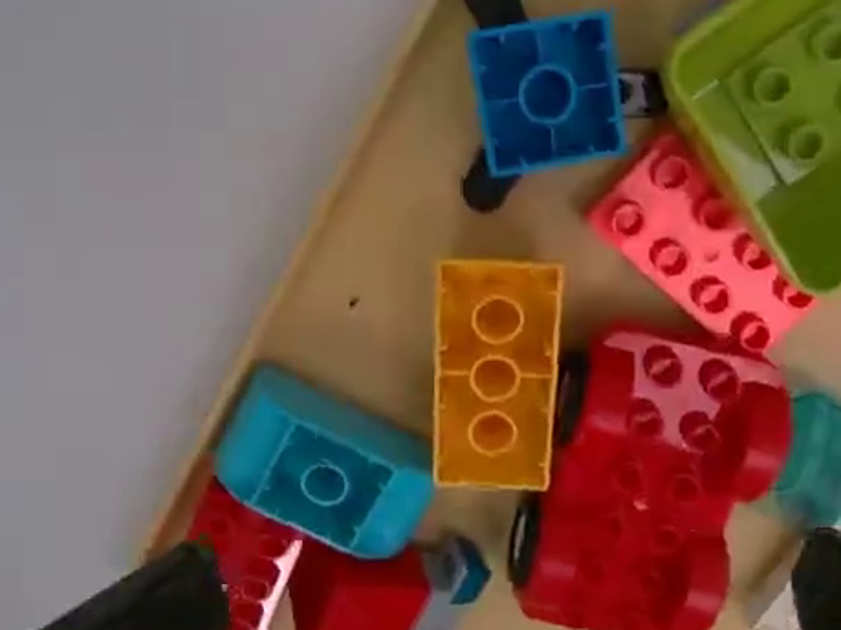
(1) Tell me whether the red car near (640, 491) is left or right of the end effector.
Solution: Hmm, right.
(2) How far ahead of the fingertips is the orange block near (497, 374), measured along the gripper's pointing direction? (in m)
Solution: Approx. 0.098 m.
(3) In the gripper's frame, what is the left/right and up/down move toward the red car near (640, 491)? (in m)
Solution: To line the gripper up with the red car near (640, 491) in its own frame, it should move 0.037 m to the right and 0.062 m down.
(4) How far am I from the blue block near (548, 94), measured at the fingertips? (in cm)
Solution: approx 11.4 cm
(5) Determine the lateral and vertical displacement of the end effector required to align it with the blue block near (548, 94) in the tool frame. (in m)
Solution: Go 0.009 m to the right and 0.045 m up.
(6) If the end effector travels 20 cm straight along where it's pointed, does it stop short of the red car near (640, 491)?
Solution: No.
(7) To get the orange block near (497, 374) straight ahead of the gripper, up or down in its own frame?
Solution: Move down.
